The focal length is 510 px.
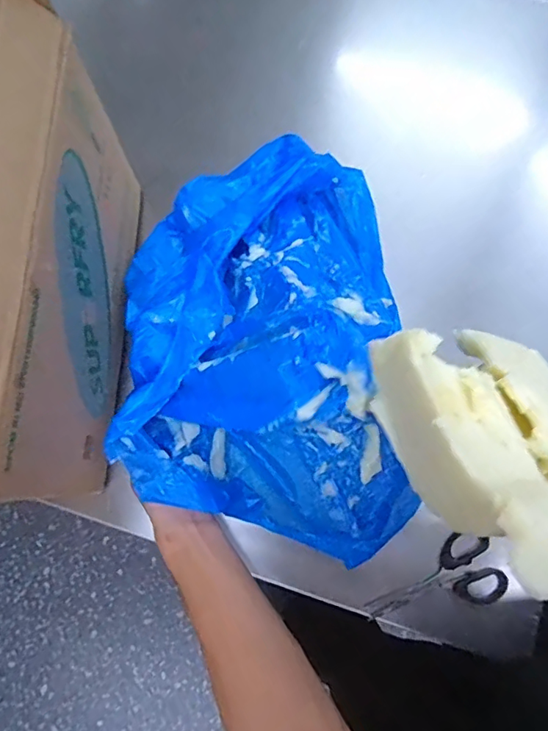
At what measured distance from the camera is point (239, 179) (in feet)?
1.841

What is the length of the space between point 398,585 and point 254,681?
205 millimetres

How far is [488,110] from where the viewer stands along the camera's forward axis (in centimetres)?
80.9

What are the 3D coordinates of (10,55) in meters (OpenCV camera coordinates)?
(-0.181, -0.213, 0.350)

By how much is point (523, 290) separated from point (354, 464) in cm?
65.7

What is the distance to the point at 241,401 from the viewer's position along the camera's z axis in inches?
17.07

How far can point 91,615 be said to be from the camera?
1.277 metres

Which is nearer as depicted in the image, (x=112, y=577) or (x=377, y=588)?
(x=377, y=588)

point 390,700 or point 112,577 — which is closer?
point 390,700

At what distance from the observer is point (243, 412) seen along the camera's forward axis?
1.426 ft

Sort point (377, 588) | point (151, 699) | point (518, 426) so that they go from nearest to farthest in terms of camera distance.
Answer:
point (518, 426), point (377, 588), point (151, 699)

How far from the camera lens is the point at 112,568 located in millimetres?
1300

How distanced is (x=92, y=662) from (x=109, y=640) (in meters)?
0.064

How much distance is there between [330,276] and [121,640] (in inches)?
44.60

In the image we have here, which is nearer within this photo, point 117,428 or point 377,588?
point 117,428

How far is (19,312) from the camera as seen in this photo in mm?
340

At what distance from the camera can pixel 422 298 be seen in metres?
1.051

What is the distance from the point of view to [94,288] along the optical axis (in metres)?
0.463

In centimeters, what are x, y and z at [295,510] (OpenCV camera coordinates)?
(2.0, 13.5, 47.8)

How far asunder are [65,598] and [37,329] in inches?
45.18

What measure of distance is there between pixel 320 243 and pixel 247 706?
42.4cm

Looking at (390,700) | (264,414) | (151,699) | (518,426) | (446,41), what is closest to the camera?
(518,426)

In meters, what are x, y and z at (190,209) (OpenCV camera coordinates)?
(-0.089, -0.168, 0.547)
